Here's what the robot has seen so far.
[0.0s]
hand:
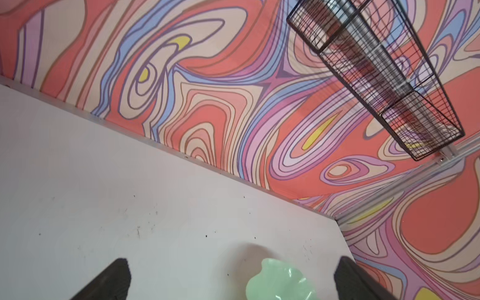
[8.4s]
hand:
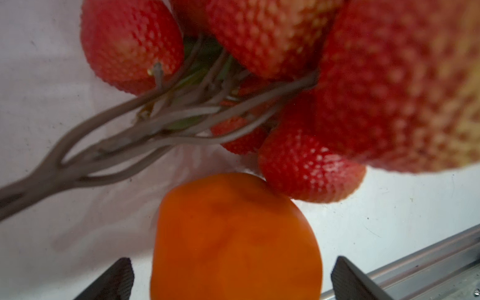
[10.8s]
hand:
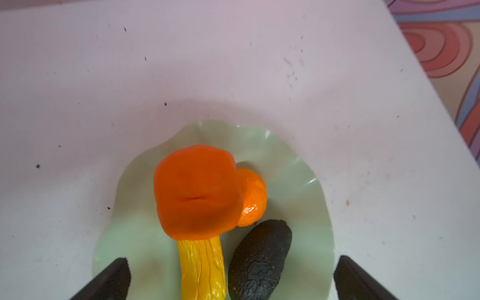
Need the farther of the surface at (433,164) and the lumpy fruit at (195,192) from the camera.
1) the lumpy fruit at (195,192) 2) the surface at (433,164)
2) the surface at (433,164)
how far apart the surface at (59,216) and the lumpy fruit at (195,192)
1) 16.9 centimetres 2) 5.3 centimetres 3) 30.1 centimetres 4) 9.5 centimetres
1) 16.9 centimetres
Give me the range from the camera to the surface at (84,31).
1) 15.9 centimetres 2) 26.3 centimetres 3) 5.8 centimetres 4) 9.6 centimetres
2) 26.3 centimetres
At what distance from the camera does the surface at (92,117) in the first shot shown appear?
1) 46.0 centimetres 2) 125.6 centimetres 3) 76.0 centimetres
1) 46.0 centimetres
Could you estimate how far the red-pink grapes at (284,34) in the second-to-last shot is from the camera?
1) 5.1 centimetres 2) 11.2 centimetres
1) 5.1 centimetres
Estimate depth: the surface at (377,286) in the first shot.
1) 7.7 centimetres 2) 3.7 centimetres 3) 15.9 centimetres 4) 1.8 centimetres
1) 7.7 centimetres
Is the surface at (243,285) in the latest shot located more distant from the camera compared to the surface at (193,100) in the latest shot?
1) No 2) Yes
1) No
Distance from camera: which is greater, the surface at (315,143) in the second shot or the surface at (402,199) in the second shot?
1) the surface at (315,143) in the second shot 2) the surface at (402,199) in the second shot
2) the surface at (402,199) in the second shot
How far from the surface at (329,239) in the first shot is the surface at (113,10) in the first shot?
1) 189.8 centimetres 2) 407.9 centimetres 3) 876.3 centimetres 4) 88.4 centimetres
4) 88.4 centimetres
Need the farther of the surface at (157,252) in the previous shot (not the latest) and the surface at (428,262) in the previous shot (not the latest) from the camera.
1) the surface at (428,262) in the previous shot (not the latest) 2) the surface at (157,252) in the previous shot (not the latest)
1) the surface at (428,262) in the previous shot (not the latest)
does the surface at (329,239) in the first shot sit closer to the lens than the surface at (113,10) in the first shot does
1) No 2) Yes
1) No
